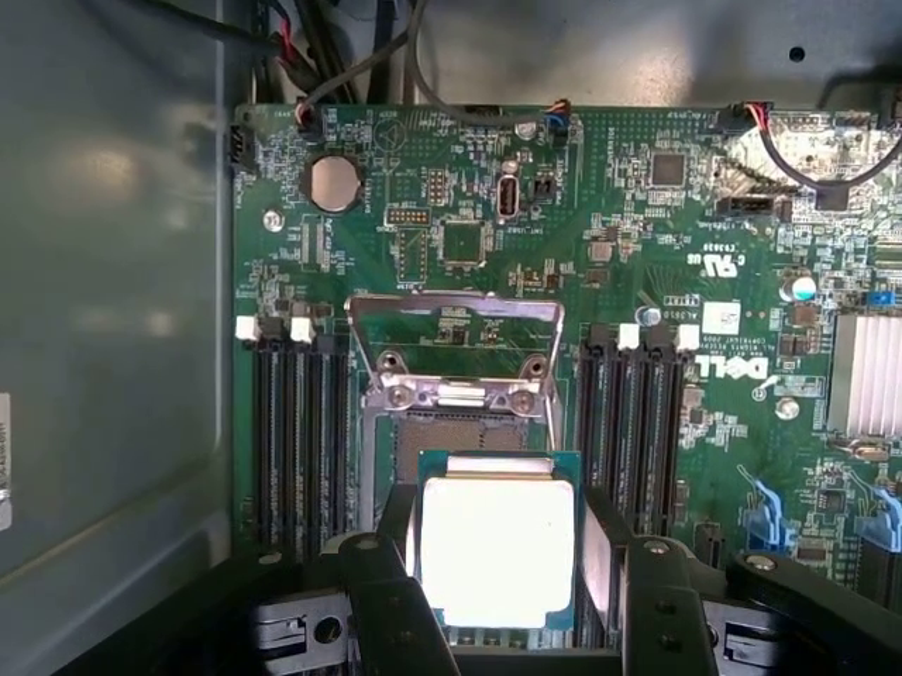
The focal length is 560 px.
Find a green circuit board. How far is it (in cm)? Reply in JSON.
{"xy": [637, 226], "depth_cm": 20.1}
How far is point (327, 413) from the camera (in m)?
0.21
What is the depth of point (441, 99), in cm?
21.7
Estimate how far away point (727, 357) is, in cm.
20.3
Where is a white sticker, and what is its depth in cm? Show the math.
Location: (722, 317)
Endpoints: (703, 318), (739, 318)
Size in the image = 739 - 703 = 36 px
Actual size: about 1.3 cm
Distance from the camera = focal length * actual size / size in the image = 560 * 1.3 / 36 = 20.2 cm
